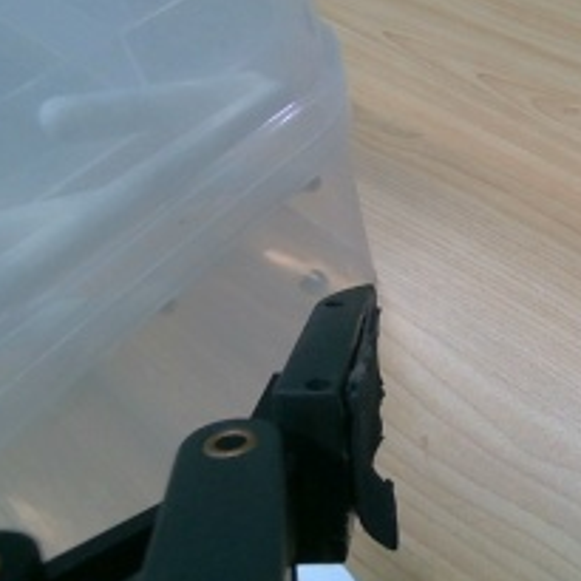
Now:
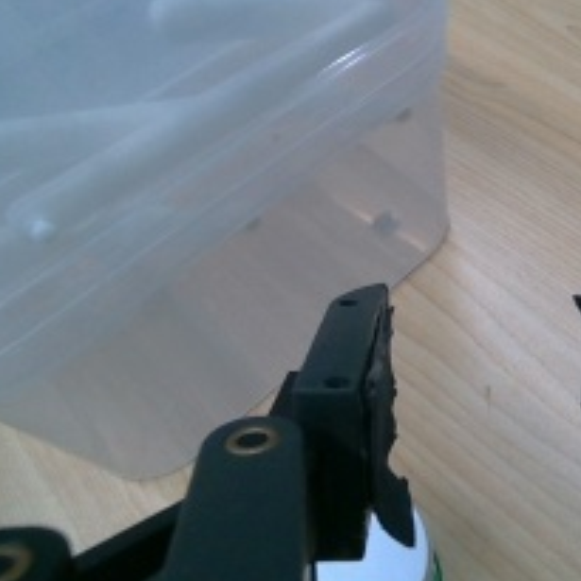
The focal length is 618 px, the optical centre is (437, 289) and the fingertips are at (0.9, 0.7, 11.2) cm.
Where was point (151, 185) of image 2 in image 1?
[57, 282]
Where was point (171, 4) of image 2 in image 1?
[62, 106]
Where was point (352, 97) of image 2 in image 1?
[260, 173]
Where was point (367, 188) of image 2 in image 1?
[283, 260]
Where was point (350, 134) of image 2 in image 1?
[261, 208]
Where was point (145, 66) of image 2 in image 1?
[40, 167]
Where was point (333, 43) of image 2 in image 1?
[233, 125]
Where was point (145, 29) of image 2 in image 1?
[37, 133]
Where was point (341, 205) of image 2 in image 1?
[260, 277]
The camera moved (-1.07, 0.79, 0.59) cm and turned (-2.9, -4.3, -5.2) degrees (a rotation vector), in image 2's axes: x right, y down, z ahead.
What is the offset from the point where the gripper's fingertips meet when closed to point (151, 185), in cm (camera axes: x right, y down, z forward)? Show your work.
Same point in image 1: (57, 282)
Lens distortion: small
Without the rotation = (57, 282) rotated by (2.9, 4.3, 5.2) degrees = (121, 221)
Parallax in y = 221 − 185 = 36 px
Pixels from centre = 221 − 289 = -68 px
Depth = (focal length × move down − pixels from centre × move ahead) ÷ parallax = (618 × 0.79 − (-68) × 0.59) ÷ 36 = (488.22 − (-40.12)) ÷ 36 = 528.34 ÷ 36 = 14.7 cm
Right of the camera = (x − centre x) × depth ÷ focal length = (151 − 437) × 14.7 ÷ 618 = -6.8 cm
Down from the camera = (y − centre y) × depth ÷ focal length = (185 − 289) × 14.7 ÷ 618 = -2.5 cm
From the fingertips = (right, down, depth) − fingertips = (-6.8, -2.5, 14.7) − (0.9, 0.7, 11.2) = (-7.7, -3.2, 3.5) cm
Would the fingertips close on that exact spot? no
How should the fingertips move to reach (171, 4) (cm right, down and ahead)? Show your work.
Same point in image 1: (62, 106)
Lens distortion: small
Without the rotation = (62, 106) rotated by (2.9, 4.3, 5.2) degrees = (136, 49)
Parallax in y = 49 − 4 = 45 px
Pixels from centre = 49 − 289 = -240 px
Depth = (focal length × move down − pixels from centre × move ahead) ÷ parallax = (618 × 0.79 − (-240) × 0.59) ÷ 45 = (488.22 − (-141.6)) ÷ 45 = 629.82 ÷ 45 = 14.0 cm
Right of the camera = (x − centre x) × depth ÷ focal length = (171 − 437) × 14.0 ÷ 618 = -6.0 cm
Down from the camera = (y − centre y) × depth ÷ focal length = (4 − 289) × 14.0 ÷ 618 = -6.5 cm
From the fingertips = (right, down, depth) − fingertips = (-6.0, -6.5, 14.0) − (0.9, 0.7, 11.2) = (-6.9, -7.2, 2.8) cm
Would the fingertips close on that exact spot? no
